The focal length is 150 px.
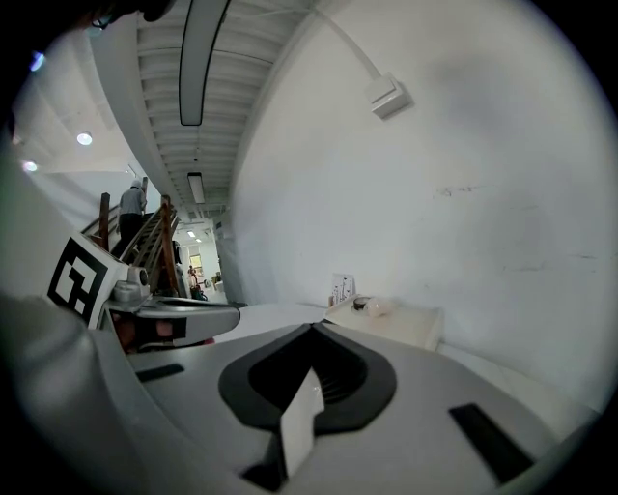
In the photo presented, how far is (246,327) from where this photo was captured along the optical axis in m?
0.475

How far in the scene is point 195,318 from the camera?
10.4 cm

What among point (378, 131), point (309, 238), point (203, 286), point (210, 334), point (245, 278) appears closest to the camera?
point (210, 334)

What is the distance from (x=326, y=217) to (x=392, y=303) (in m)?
0.333

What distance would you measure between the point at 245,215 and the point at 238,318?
1.574 metres

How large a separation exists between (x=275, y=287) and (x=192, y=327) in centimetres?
96.5

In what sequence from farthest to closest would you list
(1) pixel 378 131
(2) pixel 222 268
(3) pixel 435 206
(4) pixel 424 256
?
(2) pixel 222 268
(1) pixel 378 131
(4) pixel 424 256
(3) pixel 435 206

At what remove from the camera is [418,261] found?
27.4cm

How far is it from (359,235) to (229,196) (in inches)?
115.96

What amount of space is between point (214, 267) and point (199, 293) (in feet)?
3.709

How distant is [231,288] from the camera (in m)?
2.800

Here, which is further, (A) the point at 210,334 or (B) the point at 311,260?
(B) the point at 311,260

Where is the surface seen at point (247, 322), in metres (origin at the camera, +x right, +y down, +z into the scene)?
(-0.249, 0.286, 0.517)

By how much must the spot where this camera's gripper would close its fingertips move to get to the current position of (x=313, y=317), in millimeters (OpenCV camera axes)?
(16, 184, 379)

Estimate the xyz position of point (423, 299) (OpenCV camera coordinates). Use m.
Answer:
(0.251, 0.109, 0.268)

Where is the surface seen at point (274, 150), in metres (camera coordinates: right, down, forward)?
(-0.213, -0.593, 0.755)

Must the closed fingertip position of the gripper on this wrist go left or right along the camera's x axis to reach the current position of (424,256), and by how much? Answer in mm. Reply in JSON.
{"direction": "right", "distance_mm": 247}

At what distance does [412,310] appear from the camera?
27.2 centimetres

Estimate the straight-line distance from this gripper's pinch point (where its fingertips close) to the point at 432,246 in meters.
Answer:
0.296

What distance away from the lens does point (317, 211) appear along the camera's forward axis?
0.533 metres

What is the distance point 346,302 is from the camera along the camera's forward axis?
1.266 ft

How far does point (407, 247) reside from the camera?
29.0cm

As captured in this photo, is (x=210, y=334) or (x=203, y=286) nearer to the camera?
(x=210, y=334)

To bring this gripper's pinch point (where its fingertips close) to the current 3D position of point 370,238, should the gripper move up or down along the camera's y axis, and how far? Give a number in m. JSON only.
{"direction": "up", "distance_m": 0.084}

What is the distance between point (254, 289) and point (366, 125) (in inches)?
70.47

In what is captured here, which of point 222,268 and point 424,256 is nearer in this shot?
point 424,256

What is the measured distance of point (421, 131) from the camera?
0.685ft
